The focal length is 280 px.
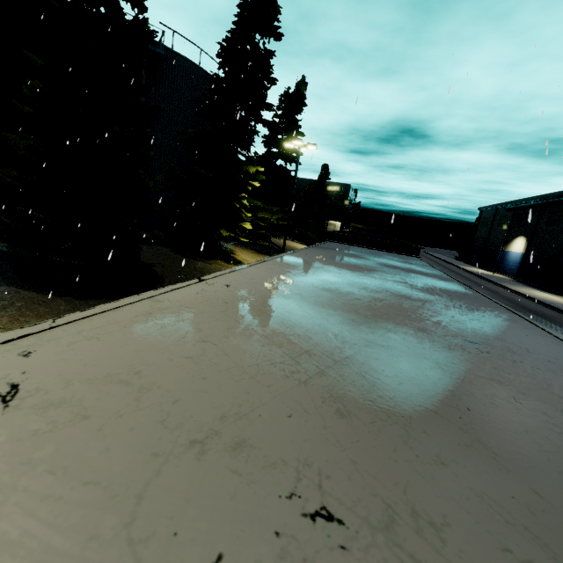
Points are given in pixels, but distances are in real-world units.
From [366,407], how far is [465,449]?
25cm

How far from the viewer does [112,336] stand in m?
0.99

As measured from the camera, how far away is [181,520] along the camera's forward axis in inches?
18.0

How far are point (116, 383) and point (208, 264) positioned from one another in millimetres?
18372

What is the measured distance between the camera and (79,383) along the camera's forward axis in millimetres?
729

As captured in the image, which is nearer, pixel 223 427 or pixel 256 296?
pixel 223 427

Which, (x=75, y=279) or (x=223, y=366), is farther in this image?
(x=75, y=279)

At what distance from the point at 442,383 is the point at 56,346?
51.7 inches

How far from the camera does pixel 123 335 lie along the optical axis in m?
1.00

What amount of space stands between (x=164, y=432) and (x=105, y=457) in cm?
11

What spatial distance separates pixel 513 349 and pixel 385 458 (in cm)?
135

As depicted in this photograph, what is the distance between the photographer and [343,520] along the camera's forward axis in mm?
500

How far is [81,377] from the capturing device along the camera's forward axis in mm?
752

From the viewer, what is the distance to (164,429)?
63 centimetres

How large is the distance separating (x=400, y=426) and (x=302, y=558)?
0.45 metres

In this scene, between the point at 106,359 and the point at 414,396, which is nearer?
the point at 106,359

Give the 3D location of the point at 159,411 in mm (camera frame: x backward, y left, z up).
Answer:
(-681, 295, -314)

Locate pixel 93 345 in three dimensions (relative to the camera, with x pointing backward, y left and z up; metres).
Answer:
(-0.91, 0.61, -0.21)

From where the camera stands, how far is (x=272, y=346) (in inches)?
43.8

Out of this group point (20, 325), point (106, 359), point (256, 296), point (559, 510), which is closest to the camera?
point (559, 510)

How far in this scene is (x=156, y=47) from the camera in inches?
682

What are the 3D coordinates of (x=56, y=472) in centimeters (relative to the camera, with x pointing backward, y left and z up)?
(-50, 40, -34)

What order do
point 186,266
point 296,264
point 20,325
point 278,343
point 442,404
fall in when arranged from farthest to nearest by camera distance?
point 186,266 > point 20,325 > point 296,264 > point 278,343 > point 442,404
